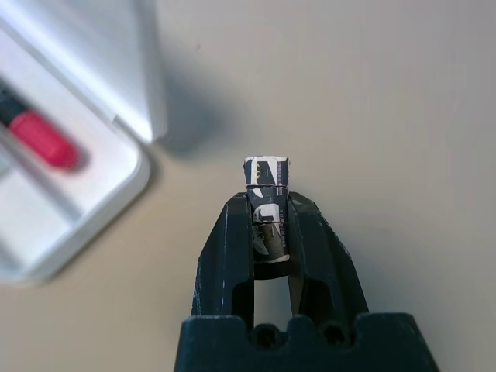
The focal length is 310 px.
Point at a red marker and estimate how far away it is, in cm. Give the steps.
Location: (25, 123)
Opposite edges: (23, 143), (43, 118)
Apparent span = sqrt((43 - 23)^2 + (143 - 118)^2) = 32 px
True span ≈ 1.6 cm
Distance = focal length * true span / apparent span = 310 * 1.6 / 32 = 15.5 cm
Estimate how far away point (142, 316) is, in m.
0.136
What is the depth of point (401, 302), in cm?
14.2
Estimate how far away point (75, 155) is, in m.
0.153
